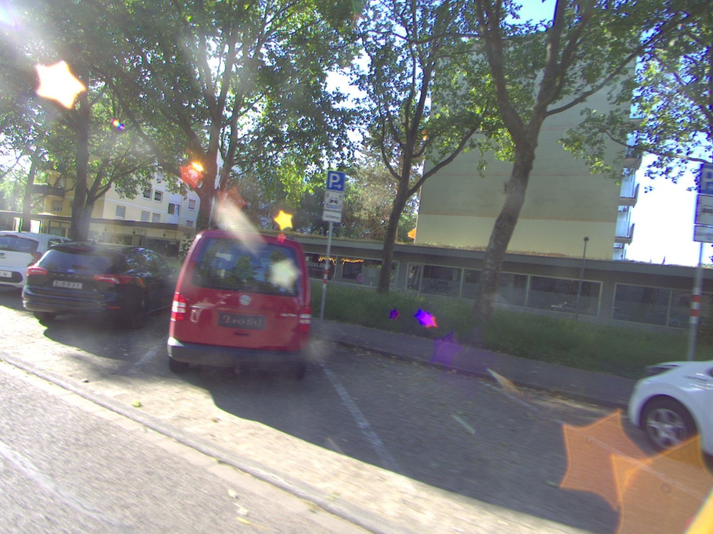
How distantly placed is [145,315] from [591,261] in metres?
22.4

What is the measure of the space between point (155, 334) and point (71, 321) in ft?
5.86

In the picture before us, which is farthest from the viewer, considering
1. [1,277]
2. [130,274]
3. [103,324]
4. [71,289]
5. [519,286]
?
[519,286]

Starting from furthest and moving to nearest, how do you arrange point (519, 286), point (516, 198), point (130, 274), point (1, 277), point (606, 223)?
point (519, 286), point (606, 223), point (516, 198), point (1, 277), point (130, 274)

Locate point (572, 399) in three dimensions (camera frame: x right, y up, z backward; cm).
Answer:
(319, -190, -663)

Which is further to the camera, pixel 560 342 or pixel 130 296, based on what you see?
pixel 560 342

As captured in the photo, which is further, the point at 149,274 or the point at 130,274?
the point at 149,274

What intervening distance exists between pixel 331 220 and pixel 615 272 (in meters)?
19.7

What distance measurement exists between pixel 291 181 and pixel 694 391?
106 ft

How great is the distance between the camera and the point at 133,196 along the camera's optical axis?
51.7m

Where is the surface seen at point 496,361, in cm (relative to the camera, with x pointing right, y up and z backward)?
(269, -175, -855)

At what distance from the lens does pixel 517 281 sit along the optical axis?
105 ft

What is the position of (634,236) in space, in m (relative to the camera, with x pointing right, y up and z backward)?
(19.81, 2.06, -32.43)

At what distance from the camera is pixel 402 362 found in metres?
7.91

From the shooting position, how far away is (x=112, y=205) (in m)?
49.3

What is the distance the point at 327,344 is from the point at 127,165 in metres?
39.6

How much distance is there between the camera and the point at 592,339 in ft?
40.6

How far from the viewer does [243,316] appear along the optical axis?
16.1ft

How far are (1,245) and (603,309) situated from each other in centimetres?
2657

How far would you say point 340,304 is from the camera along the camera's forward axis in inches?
517

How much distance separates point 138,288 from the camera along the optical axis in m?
7.65

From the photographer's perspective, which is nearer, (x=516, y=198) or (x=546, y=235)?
(x=516, y=198)

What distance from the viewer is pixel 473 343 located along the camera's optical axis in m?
9.95
